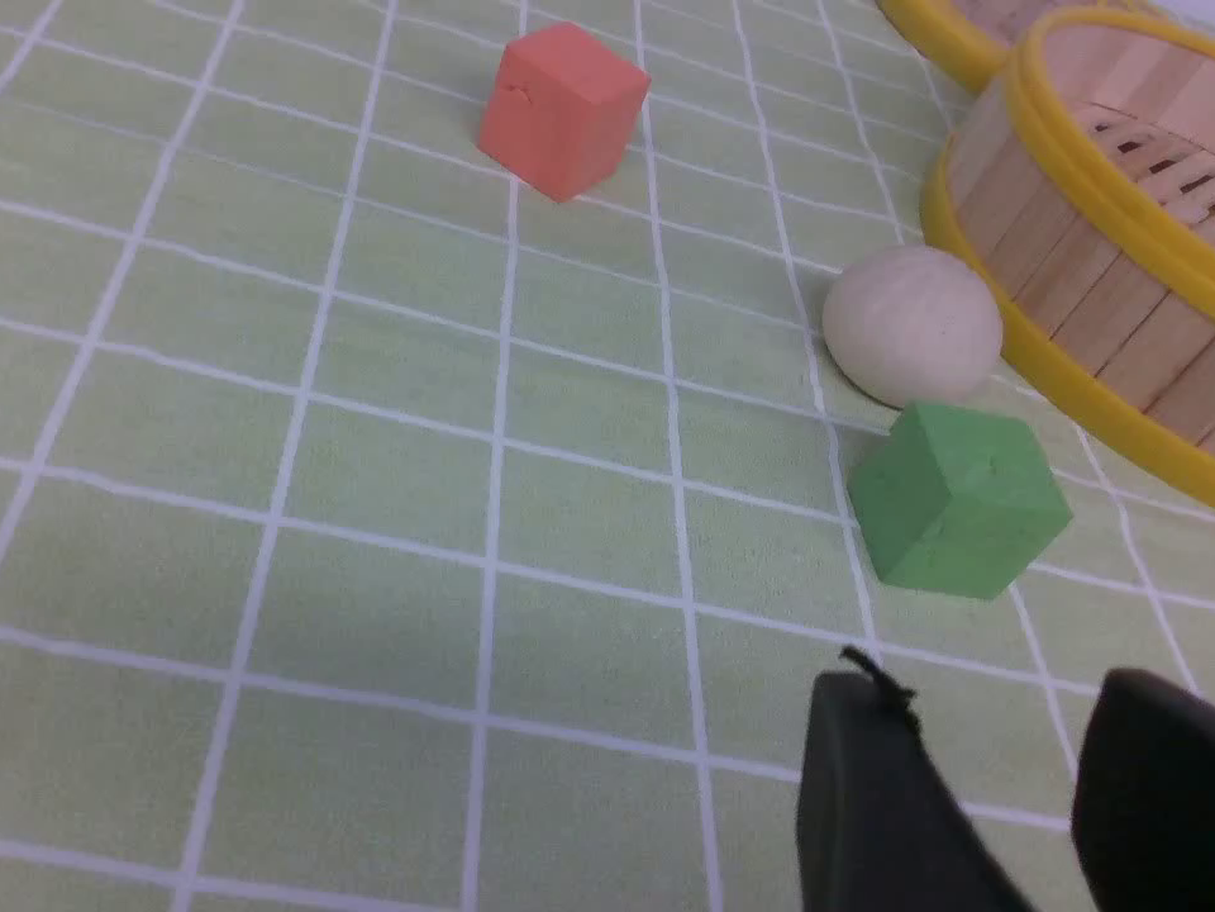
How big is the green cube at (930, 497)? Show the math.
True span: about 5.6 cm
Edge pixels: (846, 484), (1070, 520)
Apparent span = sqrt((1070 - 846)^2 + (520 - 484)^2) = 227 px
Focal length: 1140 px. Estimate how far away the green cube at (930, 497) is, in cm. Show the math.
Distance from the camera = focal length * true span / apparent span = 1140 * 5.6 / 227 = 28.1 cm
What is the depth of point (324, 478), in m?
0.26
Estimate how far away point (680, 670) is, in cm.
25.6
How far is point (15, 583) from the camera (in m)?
0.22
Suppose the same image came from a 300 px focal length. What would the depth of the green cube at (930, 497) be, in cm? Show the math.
Distance from the camera = focal length * true span / apparent span = 300 * 5.6 / 227 = 7.4 cm
